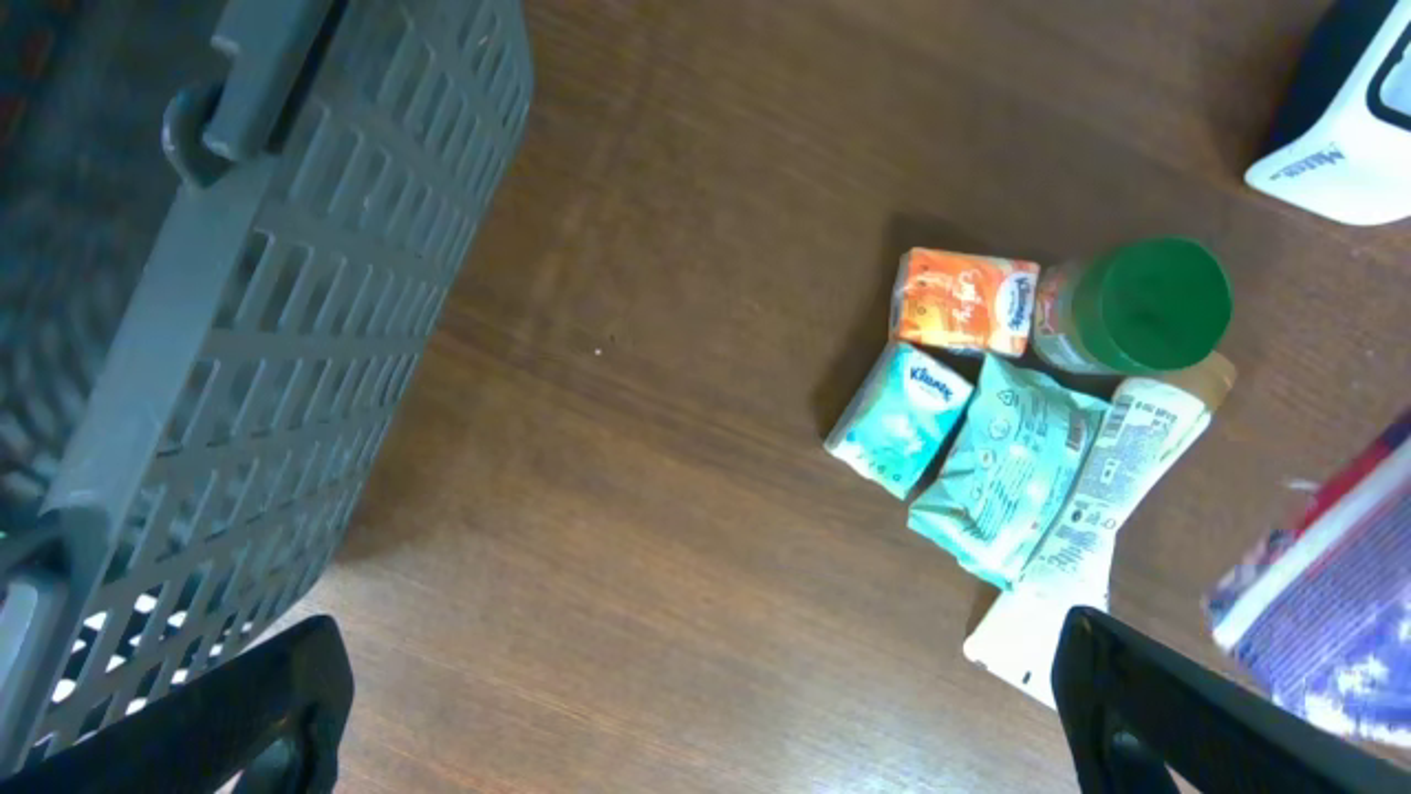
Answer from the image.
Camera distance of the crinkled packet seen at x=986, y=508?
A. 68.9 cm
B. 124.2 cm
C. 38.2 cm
C. 38.2 cm
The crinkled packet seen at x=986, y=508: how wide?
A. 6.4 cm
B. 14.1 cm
A. 6.4 cm
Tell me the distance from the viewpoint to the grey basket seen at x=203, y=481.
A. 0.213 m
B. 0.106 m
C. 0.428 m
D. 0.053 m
A. 0.213 m
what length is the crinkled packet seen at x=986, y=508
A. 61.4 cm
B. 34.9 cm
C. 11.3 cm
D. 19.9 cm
C. 11.3 cm
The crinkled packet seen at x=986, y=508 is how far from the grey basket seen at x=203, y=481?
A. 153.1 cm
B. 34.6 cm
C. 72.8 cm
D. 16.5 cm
B. 34.6 cm
